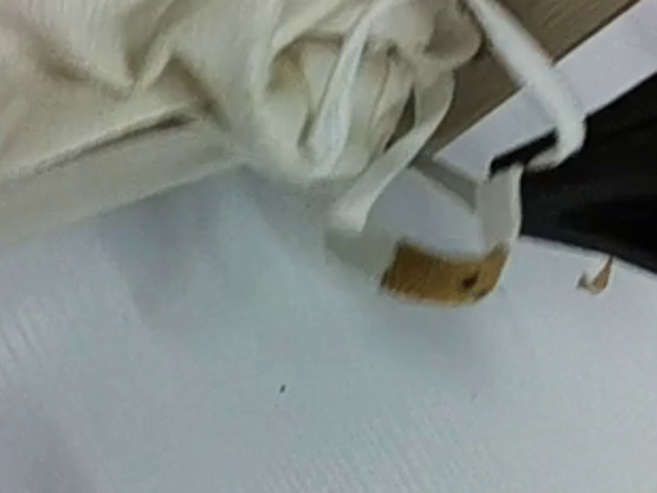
The camera is separated from the spot at x=69, y=319 by 20.1 centimeters.
Checking the spot at x=290, y=192 against the spot at x=194, y=464, the farther from the camera turns out to be the spot at x=290, y=192.
Straight-line distance, the spot at x=290, y=192 to the spot at x=392, y=392: 7.9 centimeters.
From the viewpoint of this photo, the spot at x=392, y=392 is 24.6 centimeters away.
